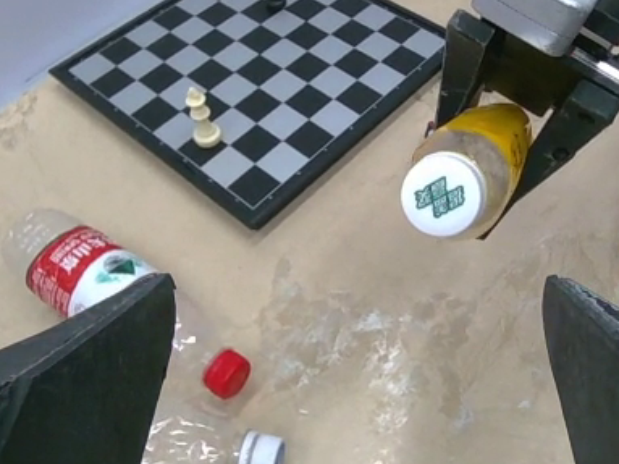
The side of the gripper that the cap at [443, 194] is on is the right.
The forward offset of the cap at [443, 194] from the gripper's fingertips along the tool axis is 7 centimeters.
